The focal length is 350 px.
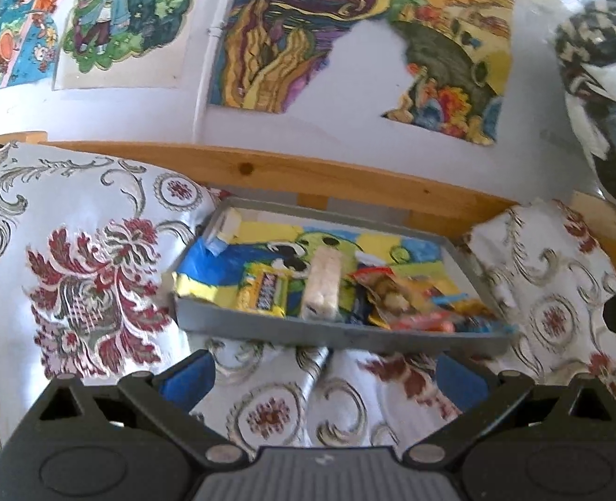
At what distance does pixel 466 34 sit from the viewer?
501mm

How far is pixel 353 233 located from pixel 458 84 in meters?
0.345

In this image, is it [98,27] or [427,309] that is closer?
[427,309]

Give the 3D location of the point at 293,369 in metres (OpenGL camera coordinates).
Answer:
(-0.014, -0.104, -0.292)

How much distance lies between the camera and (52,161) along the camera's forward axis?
0.318 metres

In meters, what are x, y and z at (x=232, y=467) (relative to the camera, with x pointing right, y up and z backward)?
(-0.015, -0.040, -0.055)

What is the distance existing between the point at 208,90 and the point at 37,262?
38.2 cm

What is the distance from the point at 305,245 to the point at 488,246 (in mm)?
265

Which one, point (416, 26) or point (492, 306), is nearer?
point (492, 306)

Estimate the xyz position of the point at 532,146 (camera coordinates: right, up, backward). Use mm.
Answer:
(463, 225, -590)

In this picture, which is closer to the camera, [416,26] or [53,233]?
[53,233]

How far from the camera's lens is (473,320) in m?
0.335

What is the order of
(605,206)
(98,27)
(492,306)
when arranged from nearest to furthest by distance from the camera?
(492,306) → (98,27) → (605,206)

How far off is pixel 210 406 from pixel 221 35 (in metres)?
0.528

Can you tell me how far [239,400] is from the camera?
266mm

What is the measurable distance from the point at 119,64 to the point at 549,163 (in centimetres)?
86.6

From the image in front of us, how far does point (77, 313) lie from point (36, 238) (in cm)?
9.0

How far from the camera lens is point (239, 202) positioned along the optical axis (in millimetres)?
506

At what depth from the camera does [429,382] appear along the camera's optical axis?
29.2 centimetres

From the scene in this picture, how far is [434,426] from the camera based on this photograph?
0.860 ft

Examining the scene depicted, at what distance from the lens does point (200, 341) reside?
12.28 inches

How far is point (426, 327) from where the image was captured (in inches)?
12.37

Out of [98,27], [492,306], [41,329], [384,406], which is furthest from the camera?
[98,27]
